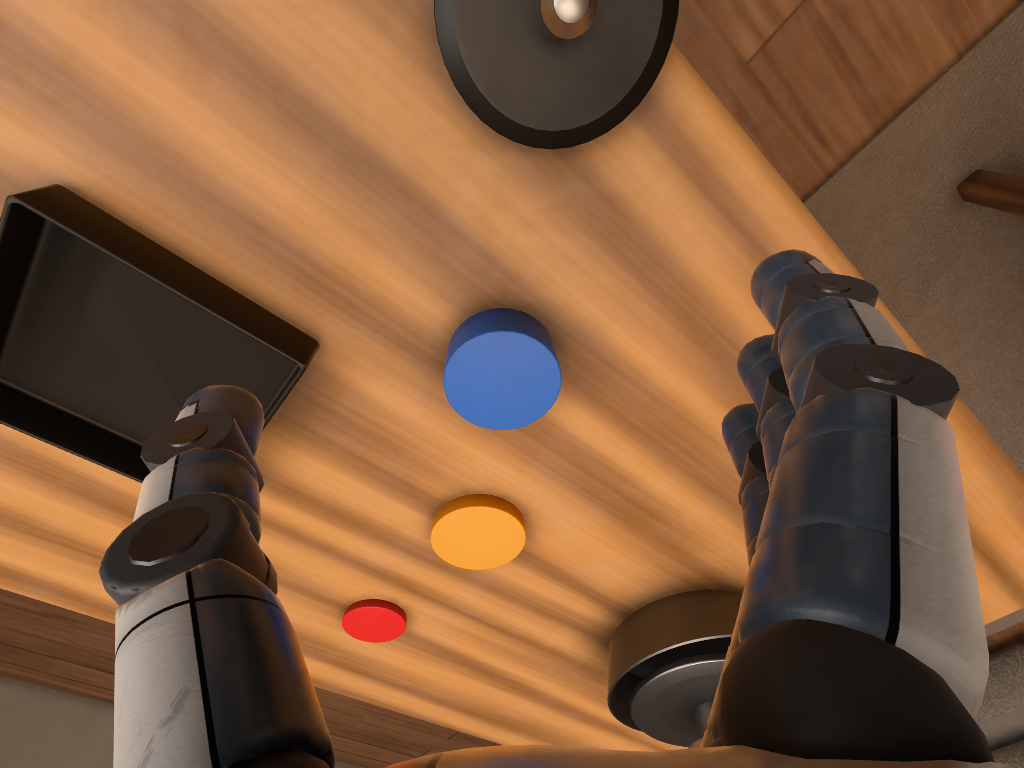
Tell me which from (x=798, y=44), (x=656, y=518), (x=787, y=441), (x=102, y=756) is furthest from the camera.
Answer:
(x=102, y=756)

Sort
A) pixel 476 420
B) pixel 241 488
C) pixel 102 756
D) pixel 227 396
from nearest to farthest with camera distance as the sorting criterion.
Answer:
pixel 241 488 → pixel 227 396 → pixel 476 420 → pixel 102 756

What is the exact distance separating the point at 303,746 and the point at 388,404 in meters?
0.255

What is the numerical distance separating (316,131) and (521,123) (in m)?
0.096

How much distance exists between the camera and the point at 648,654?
39.4cm

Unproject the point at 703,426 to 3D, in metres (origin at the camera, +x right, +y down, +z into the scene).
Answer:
(0.131, 0.029, 0.330)

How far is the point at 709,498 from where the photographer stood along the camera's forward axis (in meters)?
0.368

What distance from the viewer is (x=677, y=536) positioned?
1.282 ft

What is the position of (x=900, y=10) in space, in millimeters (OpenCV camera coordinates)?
(695, -668, 862)

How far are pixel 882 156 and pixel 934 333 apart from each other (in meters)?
0.513

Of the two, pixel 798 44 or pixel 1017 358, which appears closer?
pixel 798 44

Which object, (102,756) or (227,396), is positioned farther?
(102,756)

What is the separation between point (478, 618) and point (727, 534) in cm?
23.1

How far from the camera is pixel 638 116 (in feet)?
0.742

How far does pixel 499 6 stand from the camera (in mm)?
191

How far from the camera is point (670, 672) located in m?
0.392

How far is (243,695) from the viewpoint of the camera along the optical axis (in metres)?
0.061

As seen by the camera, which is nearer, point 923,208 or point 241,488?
point 241,488

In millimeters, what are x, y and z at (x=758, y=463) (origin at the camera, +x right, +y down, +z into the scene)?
(62, 20, 121)

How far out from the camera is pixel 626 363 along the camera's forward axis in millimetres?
300

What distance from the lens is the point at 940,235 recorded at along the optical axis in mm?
1077

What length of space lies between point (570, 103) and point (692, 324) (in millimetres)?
142

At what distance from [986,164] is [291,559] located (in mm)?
1441
